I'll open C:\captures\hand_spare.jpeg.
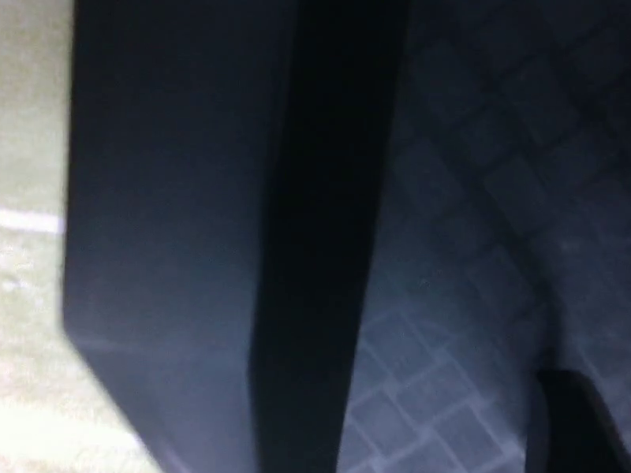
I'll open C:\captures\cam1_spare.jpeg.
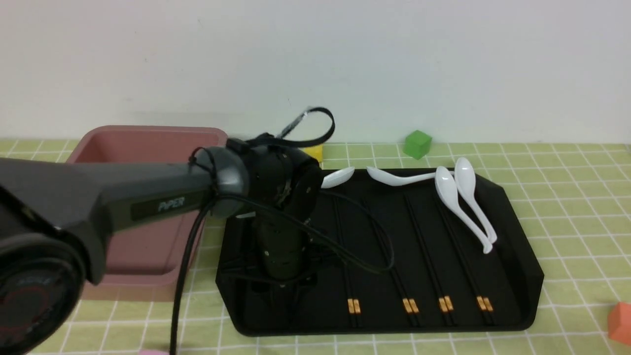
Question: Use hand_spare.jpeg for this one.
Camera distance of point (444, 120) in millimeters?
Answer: 111

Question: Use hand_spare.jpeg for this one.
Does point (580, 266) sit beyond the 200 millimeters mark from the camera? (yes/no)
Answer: No.

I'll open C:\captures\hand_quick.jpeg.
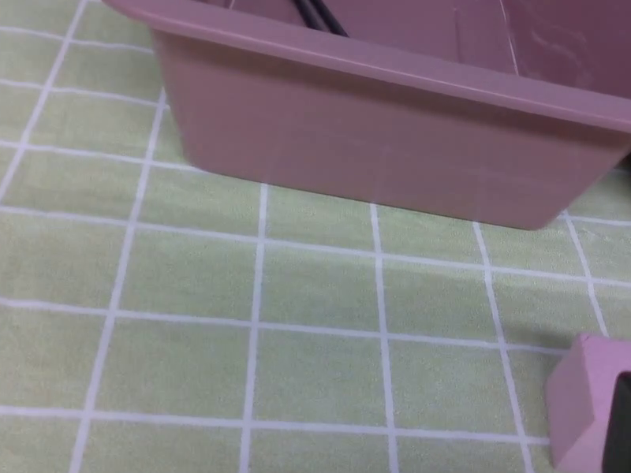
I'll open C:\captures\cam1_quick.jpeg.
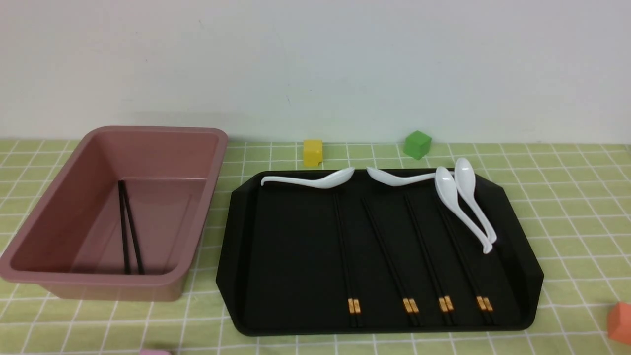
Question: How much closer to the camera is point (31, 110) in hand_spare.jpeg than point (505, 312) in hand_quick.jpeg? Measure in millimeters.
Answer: 155

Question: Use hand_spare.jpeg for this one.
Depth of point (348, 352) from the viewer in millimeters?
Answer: 122

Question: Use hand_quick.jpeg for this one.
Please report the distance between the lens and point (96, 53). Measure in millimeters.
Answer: 347

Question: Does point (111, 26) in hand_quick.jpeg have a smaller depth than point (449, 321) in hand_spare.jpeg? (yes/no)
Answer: No.

